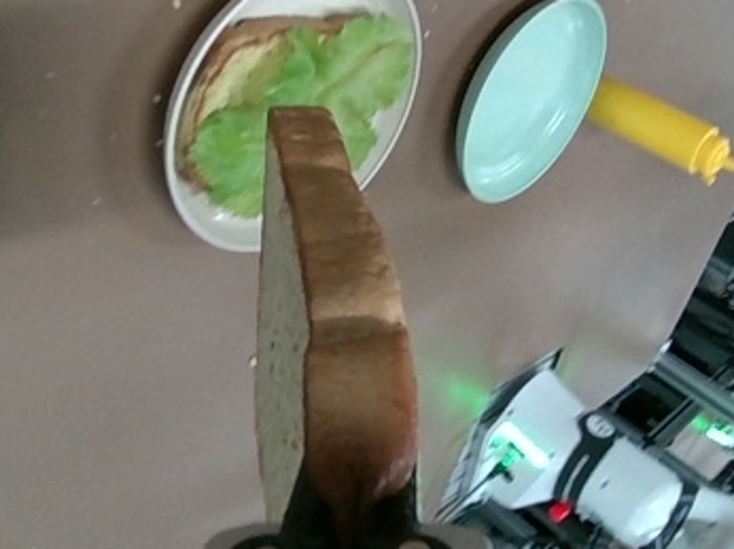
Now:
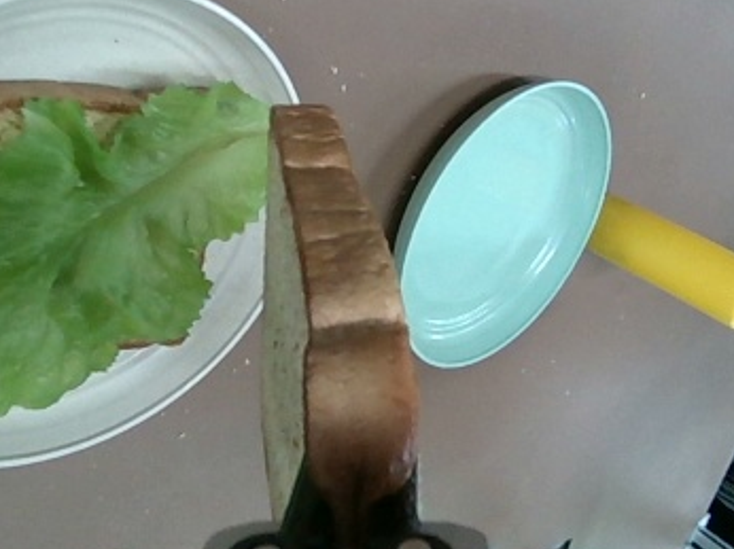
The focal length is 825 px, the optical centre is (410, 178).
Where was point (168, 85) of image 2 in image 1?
[350, 15]
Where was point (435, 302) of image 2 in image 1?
[483, 154]
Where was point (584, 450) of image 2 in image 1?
[575, 276]
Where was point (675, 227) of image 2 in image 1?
[651, 99]
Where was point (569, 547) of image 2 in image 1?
[561, 355]
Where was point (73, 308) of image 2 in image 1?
hidden
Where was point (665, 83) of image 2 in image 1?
out of view
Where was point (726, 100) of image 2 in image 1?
out of view
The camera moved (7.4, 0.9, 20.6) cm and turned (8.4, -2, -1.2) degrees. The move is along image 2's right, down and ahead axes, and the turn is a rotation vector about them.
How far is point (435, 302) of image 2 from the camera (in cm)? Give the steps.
Same point in image 1: (483, 154)
Lens distortion: small
Corrected for the turn = (483, 154) rotated by (-8.4, 2, 1.2) degrees = (512, 277)
Disparity in x = 512 - 435 = 77 px
Pixels from centre = 512 - 410 = 102 px
Depth = (focal length × move right - pixels from centre × move ahead) / disparity = (825 × 7.4 - 102 × 20.6) / 77 = (6105 - 2101.2) / 77 = 4003.8 / 77 = 52.0 cm
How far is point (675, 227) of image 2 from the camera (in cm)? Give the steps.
Same point in image 1: (651, 99)
Lens distortion: small
Corrected for the turn = (651, 99) rotated by (-8.4, 2, 1.2) degrees = (682, 225)
Disparity in x = 682 - 675 = 7 px, too small to triangulate
Depth ≈ 61.5 cm
